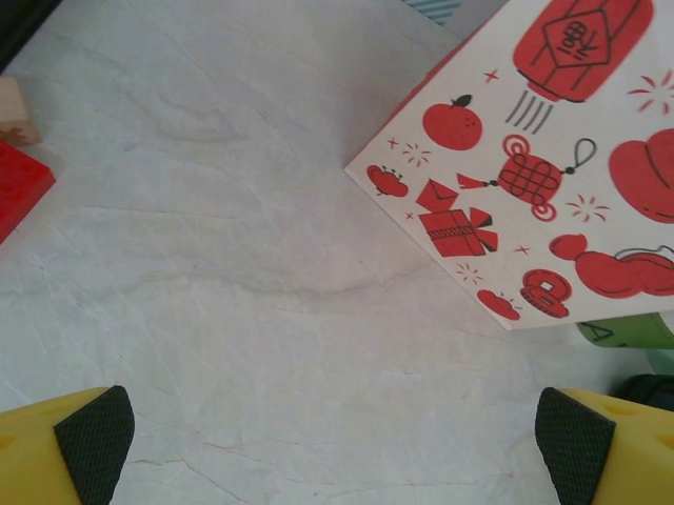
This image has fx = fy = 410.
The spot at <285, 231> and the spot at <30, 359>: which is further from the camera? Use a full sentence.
Of the spot at <285, 231> and the spot at <30, 359>, the more distant from the viewpoint is the spot at <285, 231>.

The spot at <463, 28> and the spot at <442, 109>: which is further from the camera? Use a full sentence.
Of the spot at <463, 28> and the spot at <442, 109>, the more distant from the viewpoint is the spot at <463, 28>.

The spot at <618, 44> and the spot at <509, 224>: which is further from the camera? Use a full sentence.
Of the spot at <618, 44> and the spot at <509, 224>, the more distant from the viewpoint is the spot at <509, 224>.

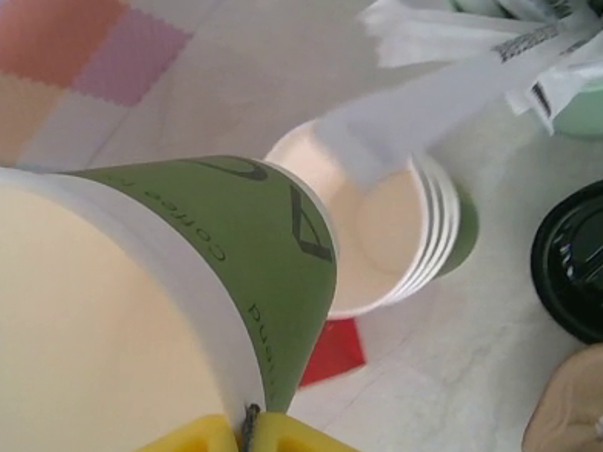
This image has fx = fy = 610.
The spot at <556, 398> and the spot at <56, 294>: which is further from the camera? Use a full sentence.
Of the spot at <556, 398> and the spot at <56, 294>, the more distant from the viewpoint is the spot at <556, 398>.

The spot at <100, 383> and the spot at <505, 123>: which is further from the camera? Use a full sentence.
Of the spot at <100, 383> and the spot at <505, 123>, the more distant from the viewpoint is the spot at <505, 123>.

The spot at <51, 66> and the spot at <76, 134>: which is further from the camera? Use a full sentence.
Of the spot at <51, 66> and the spot at <76, 134>, the more distant from the viewpoint is the spot at <76, 134>.

